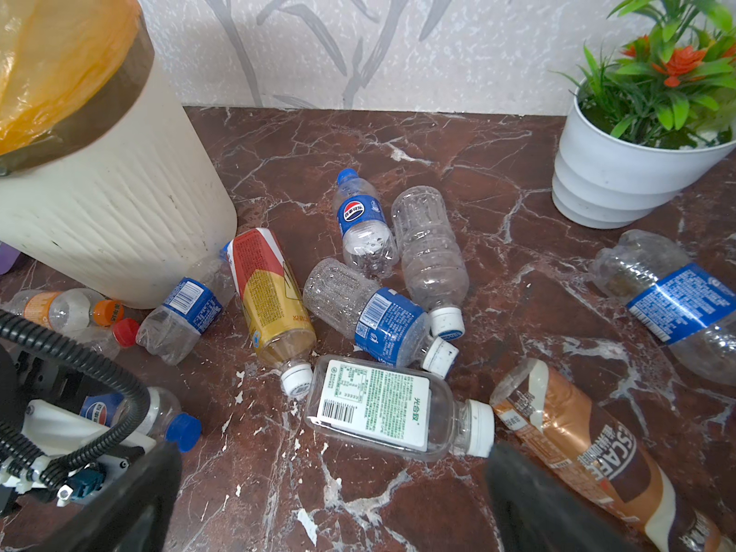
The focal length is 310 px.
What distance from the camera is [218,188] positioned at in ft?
1.324

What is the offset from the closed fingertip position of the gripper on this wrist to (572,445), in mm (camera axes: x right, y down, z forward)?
(156, 62, 147)

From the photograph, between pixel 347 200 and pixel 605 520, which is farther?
pixel 347 200

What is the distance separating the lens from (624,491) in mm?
231

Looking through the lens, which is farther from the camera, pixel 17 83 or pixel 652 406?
pixel 652 406

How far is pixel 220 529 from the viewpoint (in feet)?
0.886

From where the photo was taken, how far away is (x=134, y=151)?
0.859 ft

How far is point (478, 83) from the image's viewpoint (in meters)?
0.507

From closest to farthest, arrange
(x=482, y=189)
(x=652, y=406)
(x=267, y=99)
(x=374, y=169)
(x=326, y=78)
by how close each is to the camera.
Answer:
1. (x=652, y=406)
2. (x=482, y=189)
3. (x=374, y=169)
4. (x=326, y=78)
5. (x=267, y=99)

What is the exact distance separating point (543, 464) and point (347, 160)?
0.430 meters

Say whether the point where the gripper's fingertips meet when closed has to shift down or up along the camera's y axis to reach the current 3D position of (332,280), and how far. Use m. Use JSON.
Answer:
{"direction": "up", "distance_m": 0.046}

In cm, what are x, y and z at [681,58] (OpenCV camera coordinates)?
(22.8, -15.1, 26.4)

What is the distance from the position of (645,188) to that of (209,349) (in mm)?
476

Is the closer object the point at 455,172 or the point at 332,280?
the point at 332,280

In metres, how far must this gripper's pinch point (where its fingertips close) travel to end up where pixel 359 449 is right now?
0.227

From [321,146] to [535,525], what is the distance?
53.1cm

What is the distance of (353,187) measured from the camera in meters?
0.386

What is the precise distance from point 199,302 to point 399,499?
0.280 meters

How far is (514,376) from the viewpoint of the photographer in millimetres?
274

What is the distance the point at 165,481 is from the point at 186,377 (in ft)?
1.043

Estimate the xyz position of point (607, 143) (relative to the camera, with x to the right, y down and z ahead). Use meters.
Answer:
(0.206, -0.108, 0.302)

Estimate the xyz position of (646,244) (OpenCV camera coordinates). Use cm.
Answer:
(24.2, -2.6, 30.9)

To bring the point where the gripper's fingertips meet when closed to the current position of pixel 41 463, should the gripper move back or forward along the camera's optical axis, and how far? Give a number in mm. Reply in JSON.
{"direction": "forward", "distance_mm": 66}

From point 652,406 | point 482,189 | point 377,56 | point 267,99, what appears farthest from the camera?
point 267,99

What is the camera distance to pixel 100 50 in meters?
0.216

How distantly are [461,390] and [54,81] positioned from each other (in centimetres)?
40.8

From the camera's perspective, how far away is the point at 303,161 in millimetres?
512
